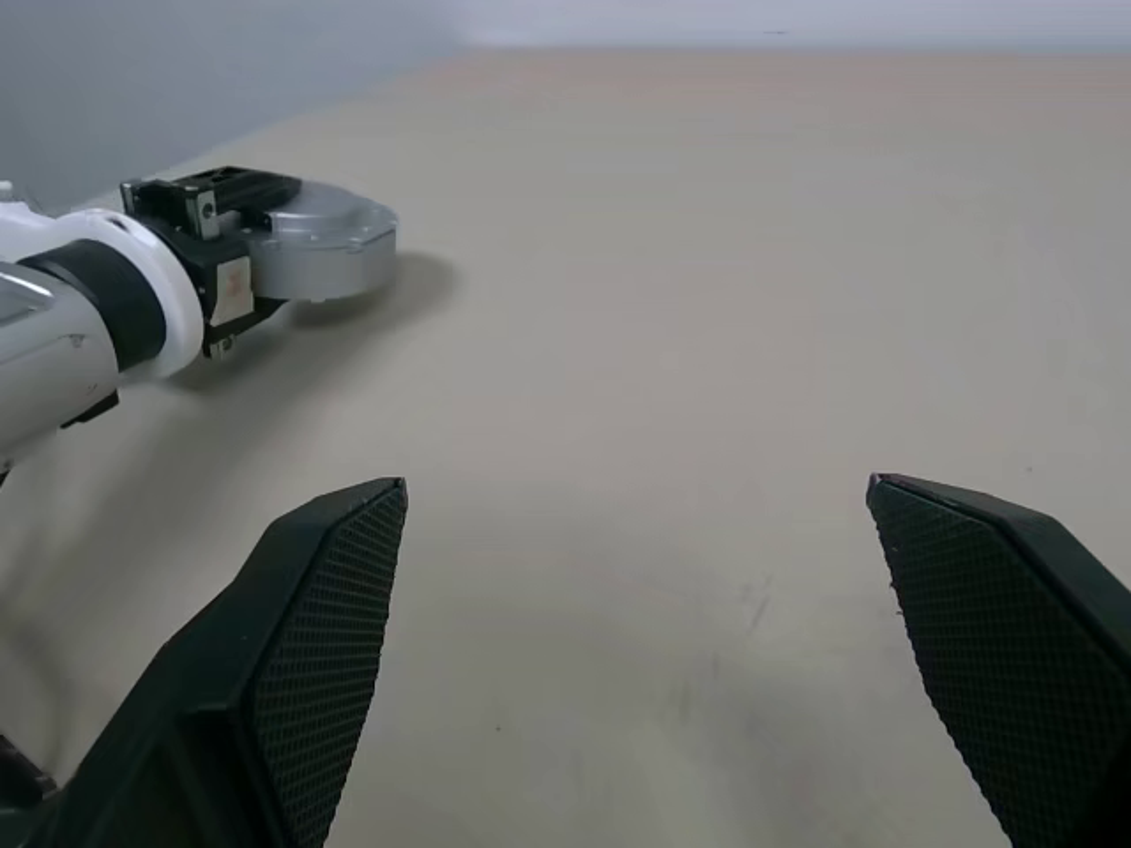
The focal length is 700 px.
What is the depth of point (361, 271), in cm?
29.7
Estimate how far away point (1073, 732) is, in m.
0.06
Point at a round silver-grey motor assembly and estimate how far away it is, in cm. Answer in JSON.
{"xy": [327, 248], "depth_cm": 28.3}
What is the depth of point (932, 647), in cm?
8.6
